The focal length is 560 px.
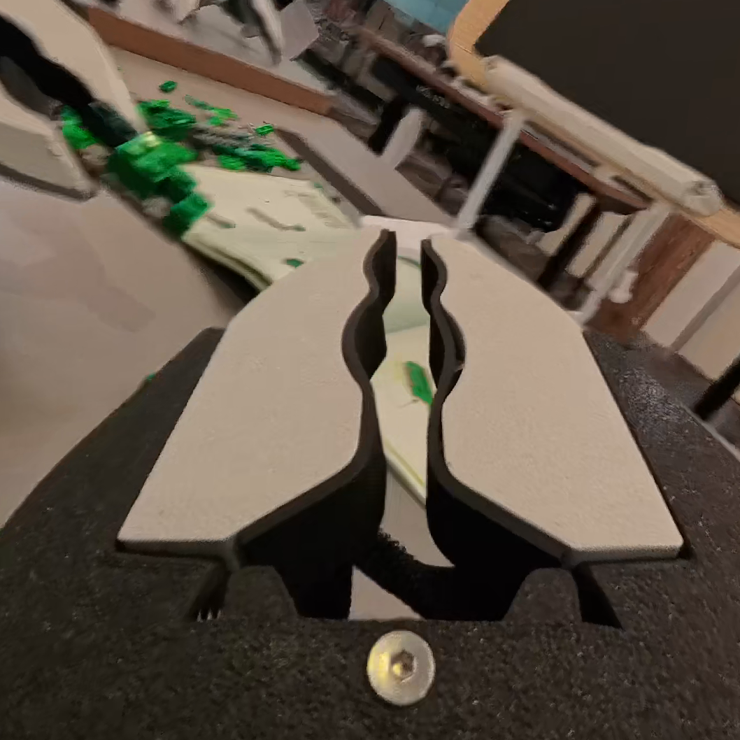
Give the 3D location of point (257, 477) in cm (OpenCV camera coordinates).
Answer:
(-1.4, 1.3, 7.4)

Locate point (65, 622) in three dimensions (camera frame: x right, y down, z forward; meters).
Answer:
(-0.030, 0.024, 0.063)

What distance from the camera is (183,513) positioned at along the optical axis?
0.071m

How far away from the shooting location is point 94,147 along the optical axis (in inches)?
7.13

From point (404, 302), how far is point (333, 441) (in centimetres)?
27.9

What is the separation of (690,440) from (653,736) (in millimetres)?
38

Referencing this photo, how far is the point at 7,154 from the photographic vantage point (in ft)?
0.549

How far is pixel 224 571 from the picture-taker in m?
0.067

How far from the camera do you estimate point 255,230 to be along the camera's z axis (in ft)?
1.169

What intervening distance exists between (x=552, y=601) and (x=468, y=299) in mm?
54

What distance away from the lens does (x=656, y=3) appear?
0.372m

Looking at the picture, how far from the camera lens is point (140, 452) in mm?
78

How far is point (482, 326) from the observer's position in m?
0.095

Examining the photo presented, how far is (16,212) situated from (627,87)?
396 mm

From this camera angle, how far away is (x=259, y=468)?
0.247ft

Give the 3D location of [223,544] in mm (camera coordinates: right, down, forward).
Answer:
(-16, 19, 68)
